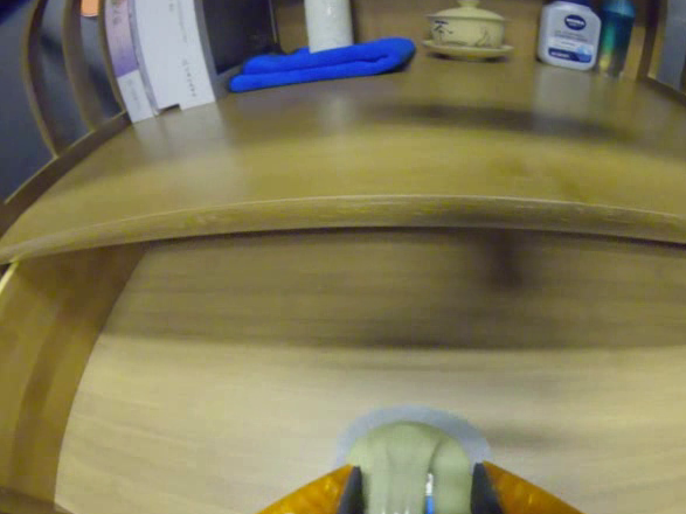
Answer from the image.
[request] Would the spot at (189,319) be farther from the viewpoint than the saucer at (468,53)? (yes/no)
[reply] no
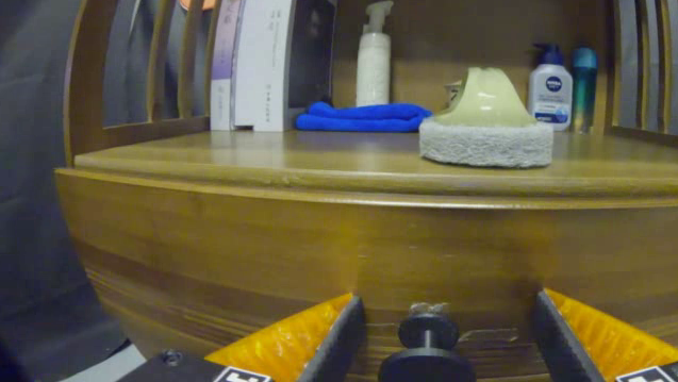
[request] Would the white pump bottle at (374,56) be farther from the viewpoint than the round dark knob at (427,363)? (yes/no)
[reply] yes
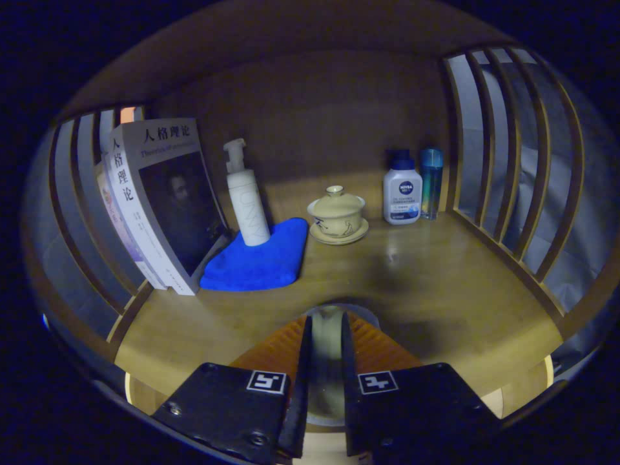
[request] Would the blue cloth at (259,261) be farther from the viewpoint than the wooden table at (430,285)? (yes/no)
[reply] yes
